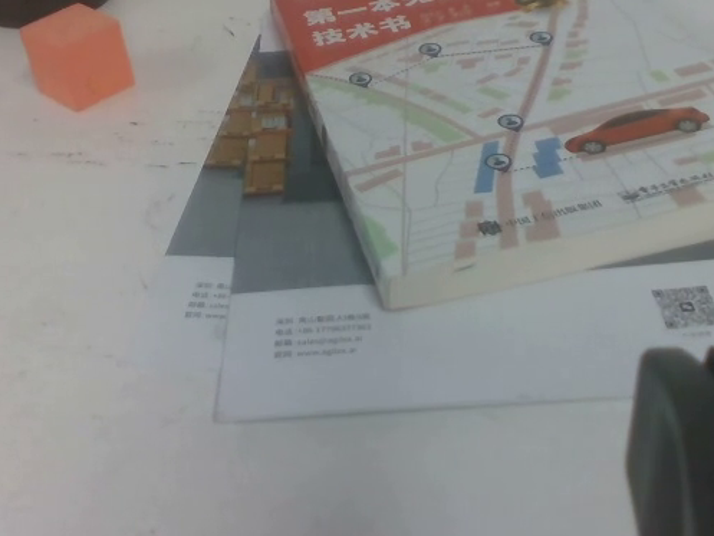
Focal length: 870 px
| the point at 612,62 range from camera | 39.1 cm |
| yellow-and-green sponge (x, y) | not in view |
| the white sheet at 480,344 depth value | 29.7 cm |
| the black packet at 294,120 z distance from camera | not in the image |
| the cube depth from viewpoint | 41.8 cm |
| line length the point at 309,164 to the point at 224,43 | 13.2 cm |
